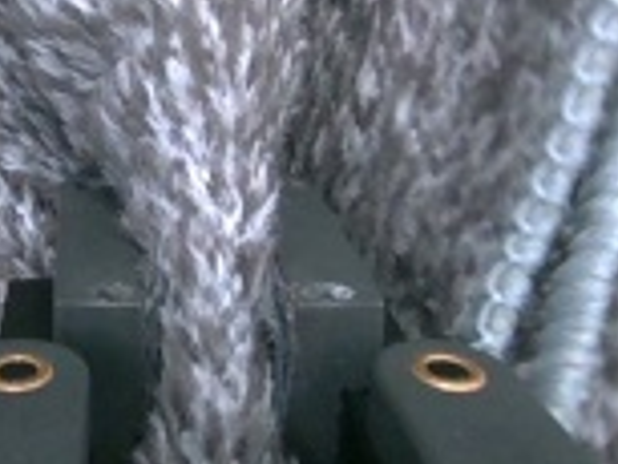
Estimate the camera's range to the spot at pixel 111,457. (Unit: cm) It's 8.1 cm away.
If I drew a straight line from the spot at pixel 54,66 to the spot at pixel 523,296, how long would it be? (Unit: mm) 55 mm
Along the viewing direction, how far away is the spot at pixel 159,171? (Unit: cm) 8.5 cm from the camera.
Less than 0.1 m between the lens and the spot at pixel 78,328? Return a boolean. true
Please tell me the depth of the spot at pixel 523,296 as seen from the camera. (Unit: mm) Close to 99 mm.
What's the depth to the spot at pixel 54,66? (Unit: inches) I'd estimate 3.5 in.
